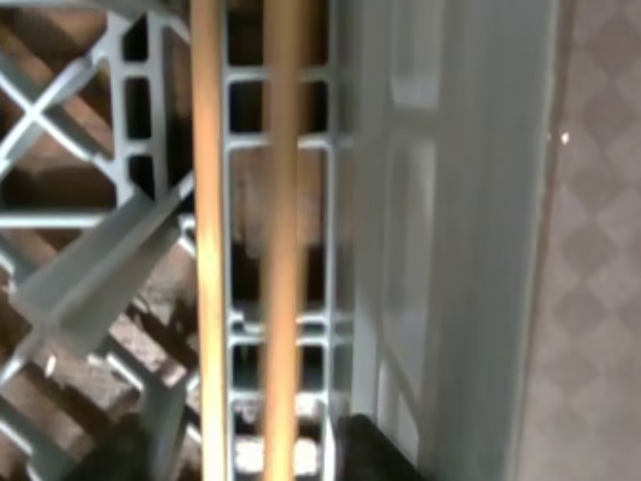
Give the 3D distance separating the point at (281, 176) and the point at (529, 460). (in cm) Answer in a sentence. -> From the point at (281, 176) to the point at (529, 460) it is 12.6cm.
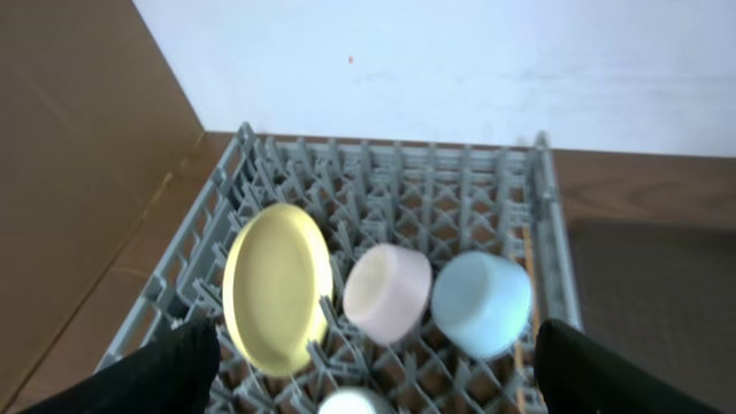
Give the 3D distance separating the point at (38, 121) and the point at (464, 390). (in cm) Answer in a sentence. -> From the point at (38, 121) to the point at (464, 390) it is 63.2cm.
